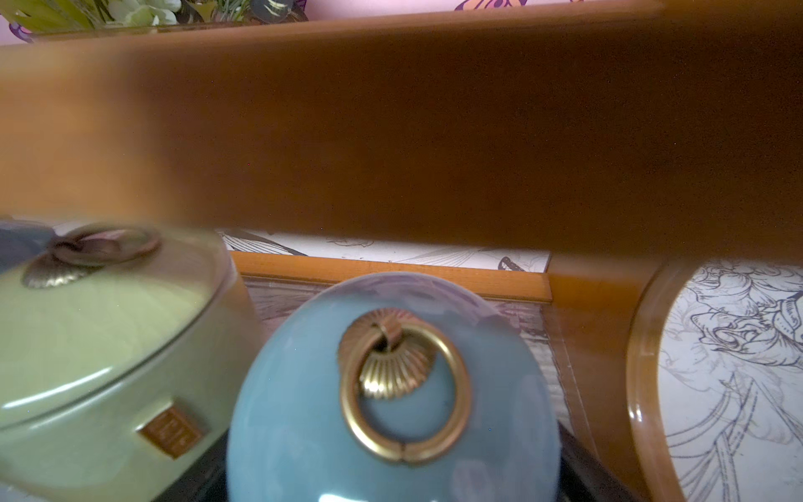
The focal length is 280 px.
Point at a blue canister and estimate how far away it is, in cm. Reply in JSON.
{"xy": [296, 434], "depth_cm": 5.9}
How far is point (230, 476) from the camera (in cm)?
6.1
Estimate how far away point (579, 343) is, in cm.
14.3
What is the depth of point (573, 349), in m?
0.149
